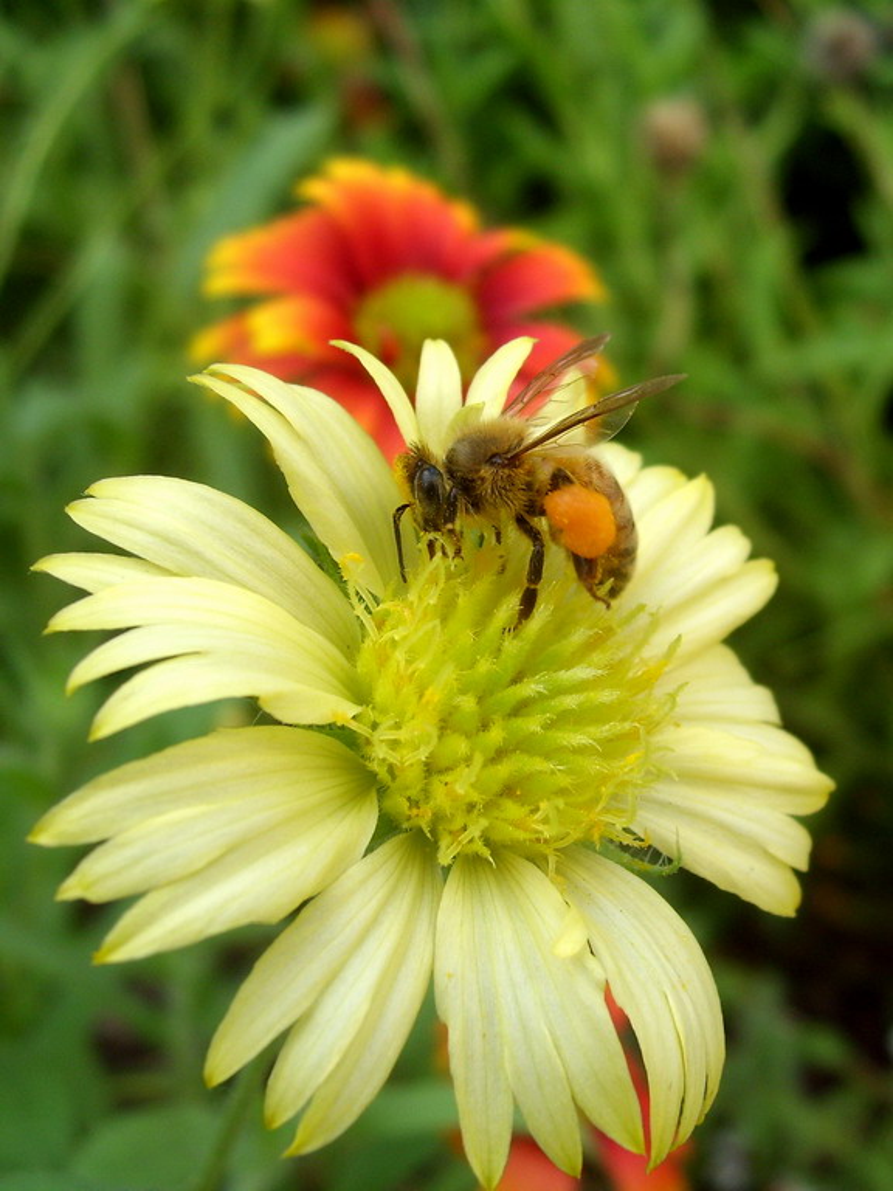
### Work out how far the red and orange flower near (385,286) is from the camera's viewpoint.
0.187m

### How long is it, the white-yellow petal near (205,780)?
0.018m

### What does the pale yellow flower near (431,776) measure across?
0.050m

### closer to camera: the honeybee near (534,484) or the white-yellow petal near (205,780)?
The white-yellow petal

